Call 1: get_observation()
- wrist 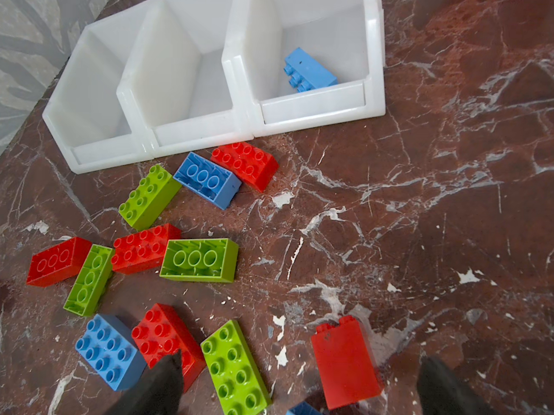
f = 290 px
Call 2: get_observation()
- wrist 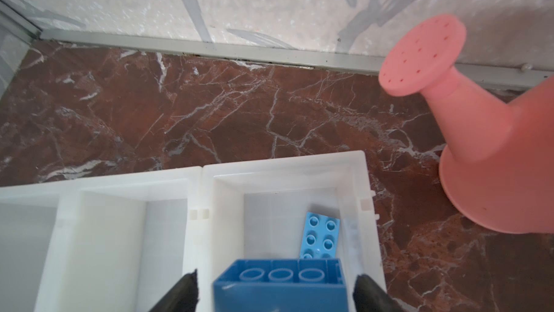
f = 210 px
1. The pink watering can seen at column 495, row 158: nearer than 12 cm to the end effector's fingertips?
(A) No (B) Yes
A
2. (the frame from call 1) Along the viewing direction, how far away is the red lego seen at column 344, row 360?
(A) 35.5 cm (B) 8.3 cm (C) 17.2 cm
C
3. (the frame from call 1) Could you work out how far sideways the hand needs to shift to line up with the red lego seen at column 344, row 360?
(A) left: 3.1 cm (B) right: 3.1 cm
B
